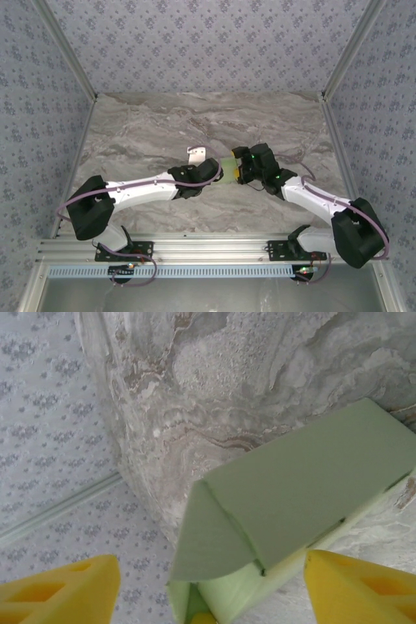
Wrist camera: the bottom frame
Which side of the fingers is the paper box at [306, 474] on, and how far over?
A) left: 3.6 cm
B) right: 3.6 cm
B) right: 3.6 cm
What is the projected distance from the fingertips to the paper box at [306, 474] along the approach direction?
1.7 cm
